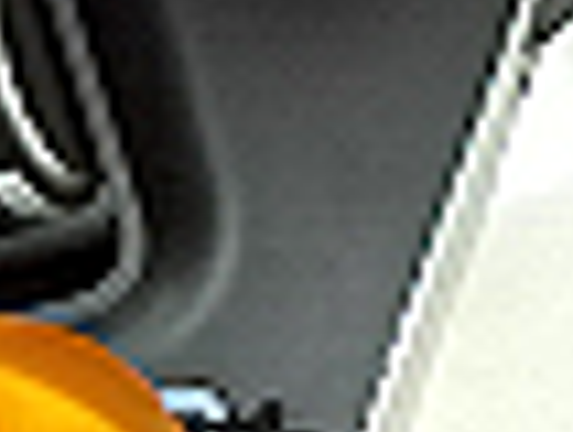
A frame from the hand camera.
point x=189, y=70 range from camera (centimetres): 41.1
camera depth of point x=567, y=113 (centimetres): 69.6
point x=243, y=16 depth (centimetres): 40.7
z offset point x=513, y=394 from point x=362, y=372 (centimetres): 33.4
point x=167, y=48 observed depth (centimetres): 41.0
